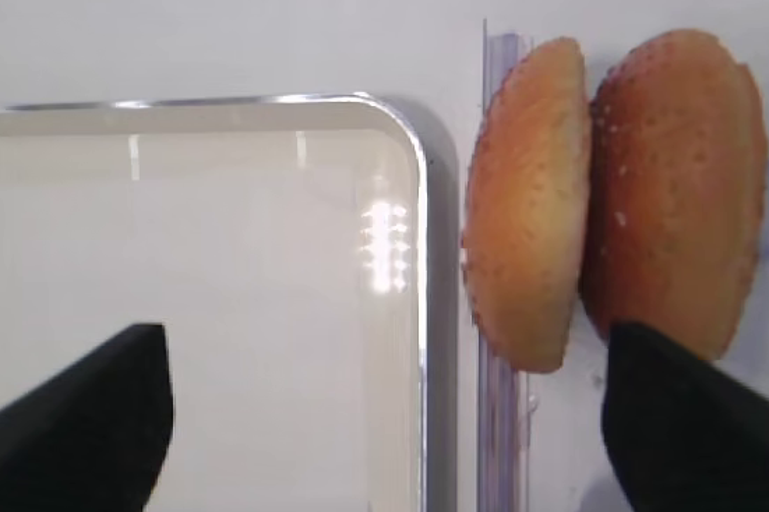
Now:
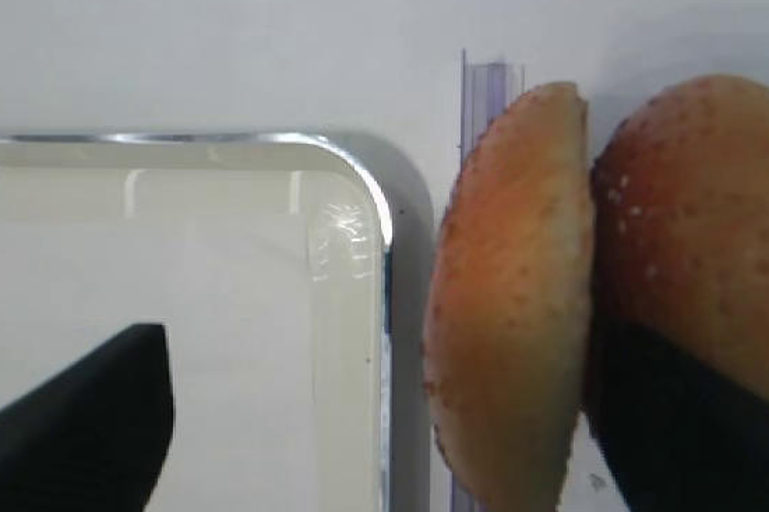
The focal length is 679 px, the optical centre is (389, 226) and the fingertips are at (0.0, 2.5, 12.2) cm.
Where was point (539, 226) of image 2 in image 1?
[552, 134]
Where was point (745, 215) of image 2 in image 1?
[689, 121]
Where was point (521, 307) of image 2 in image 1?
[539, 191]
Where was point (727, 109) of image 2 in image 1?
[682, 49]
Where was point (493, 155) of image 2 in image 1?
[515, 89]
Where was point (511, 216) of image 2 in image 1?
[531, 129]
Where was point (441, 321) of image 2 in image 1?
[479, 212]
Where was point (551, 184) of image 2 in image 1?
[561, 105]
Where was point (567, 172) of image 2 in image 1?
[571, 97]
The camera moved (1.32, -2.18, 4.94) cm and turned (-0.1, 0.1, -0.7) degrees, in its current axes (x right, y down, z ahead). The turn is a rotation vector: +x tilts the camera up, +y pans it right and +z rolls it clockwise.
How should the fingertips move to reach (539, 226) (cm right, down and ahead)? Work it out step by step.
Match in image 1: (552, 134)
Lens distortion: small
Without the rotation = (552, 134) rotated by (0.1, -0.1, 0.7) degrees = (552, 135)
Disparity in y = 135 - 226 = -91 px
Pixels from centre = 135 - 226 = -91 px
Depth = (focal length * move down - pixels from centre * move ahead) / disparity = (679 * (-2.18) - (-91) * 4.94) / (-91) = (-1480.22 - (-449.54)) / (-91) = -1030.68 / (-91) = 11.3 cm
Right of the camera = (x - centre x) * depth / focal length = (539 - 389) * 11.3 / 679 = 2.5 cm
Down from the camera = (y - centre y) * depth / focal length = (226 - 226) * 11.3 / 679 = 0.0 cm
From the fingertips = (right, down, depth) - fingertips = (2.5, 0.0, 11.3) - (0.0, 2.5, 12.2) = (2.5, -2.5, -0.9) cm
Is that point where the fingertips would close? no
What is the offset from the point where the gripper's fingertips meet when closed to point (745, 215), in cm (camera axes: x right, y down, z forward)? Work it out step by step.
Match in image 1: (689, 121)
Lens distortion: small
Without the rotation = (689, 121) rotated by (0.1, -0.1, 0.7) degrees = (689, 124)
Disparity in y = 124 - 215 = -91 px
Pixels from centre = 124 - 226 = -102 px
Depth = (focal length * move down - pixels from centre * move ahead) / disparity = (679 * (-2.18) - (-102) * 4.94) / (-91) = (-1480.22 - (-503.88)) / (-91) = -976.34 / (-91) = 10.7 cm
Right of the camera = (x - centre x) * depth / focal length = (745 - 389) * 10.7 / 679 = 5.6 cm
Down from the camera = (y - centre y) * depth / focal length = (215 - 226) * 10.7 / 679 = -0.2 cm
From the fingertips = (right, down, depth) - fingertips = (5.6, -0.2, 10.7) - (0.0, 2.5, 12.2) = (5.6, -2.7, -1.5) cm
Is that point where the fingertips would close? no
